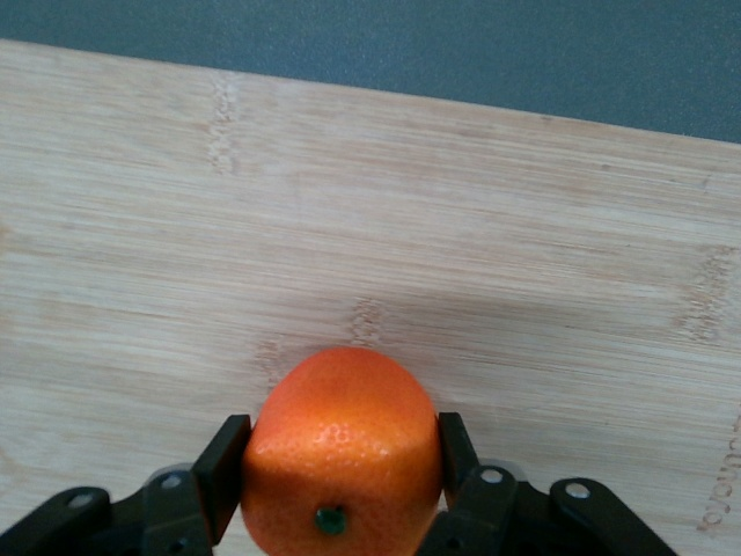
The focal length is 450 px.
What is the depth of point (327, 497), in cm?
12.0
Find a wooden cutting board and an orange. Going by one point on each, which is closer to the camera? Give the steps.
Wooden cutting board: at (210, 226), depth ≈ 16.5 cm
Orange: at (343, 474), depth ≈ 12.0 cm
Compare the depths: 12.0 < 16.5
Closer: orange
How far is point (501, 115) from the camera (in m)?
0.156
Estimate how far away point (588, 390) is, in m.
0.173
